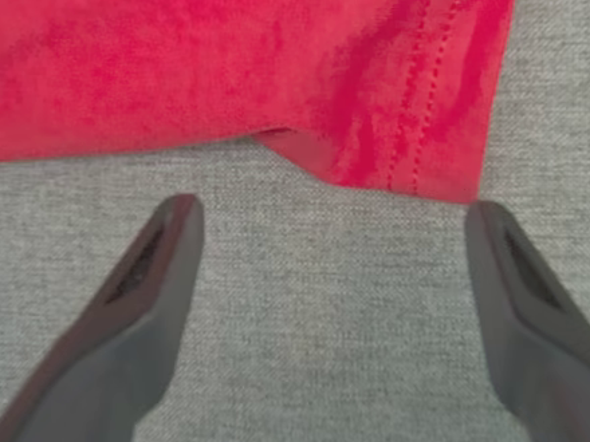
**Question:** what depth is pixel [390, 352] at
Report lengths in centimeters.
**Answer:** 15

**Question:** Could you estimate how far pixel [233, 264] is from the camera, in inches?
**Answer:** 6

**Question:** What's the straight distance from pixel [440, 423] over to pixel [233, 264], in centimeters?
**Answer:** 6

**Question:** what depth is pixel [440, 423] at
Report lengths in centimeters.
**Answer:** 15

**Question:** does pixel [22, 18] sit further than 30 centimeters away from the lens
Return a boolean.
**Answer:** false

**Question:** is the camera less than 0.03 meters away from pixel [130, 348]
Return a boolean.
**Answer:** false

